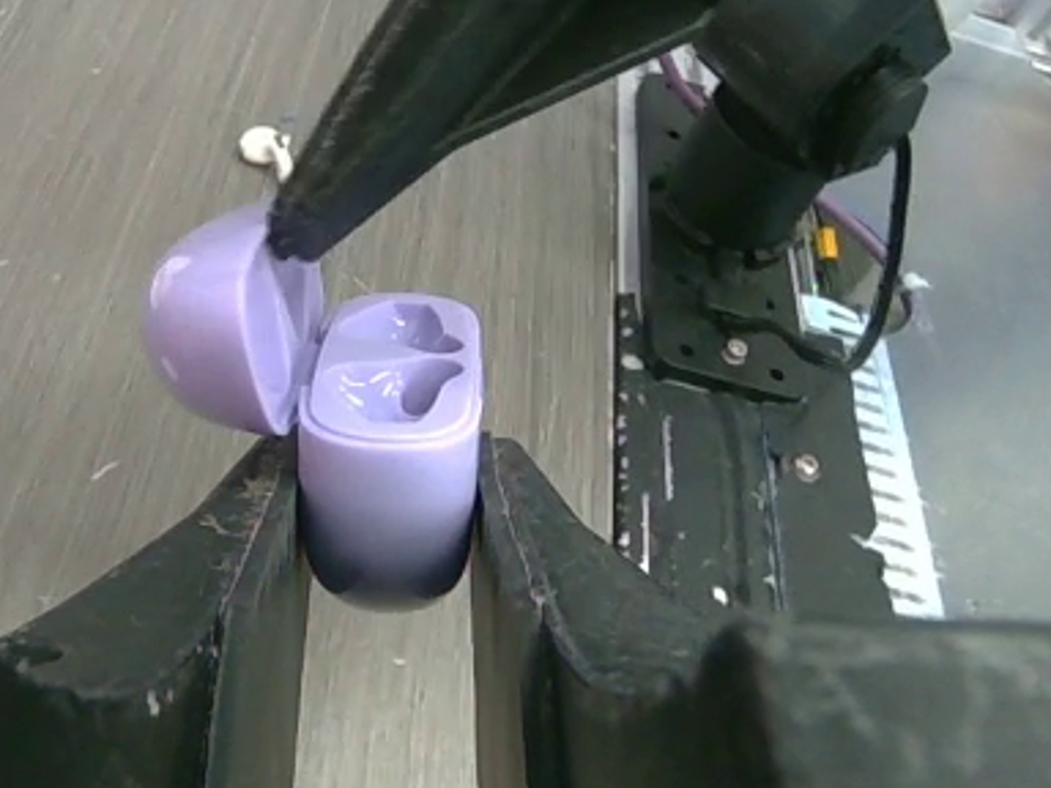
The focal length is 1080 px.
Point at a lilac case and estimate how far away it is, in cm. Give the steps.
Position in the image: (381, 381)
Edges: (219, 219), (467, 536)
Apparent span = √((467 - 219)² + (536 - 219)²) = 402 px
True span ≈ 4.5 cm
Depth = focal length × true span / apparent span = 1080 × 4.5 / 402 = 12.1 cm
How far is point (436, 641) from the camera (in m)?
0.34
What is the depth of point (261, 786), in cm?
9.3
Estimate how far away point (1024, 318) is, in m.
0.52
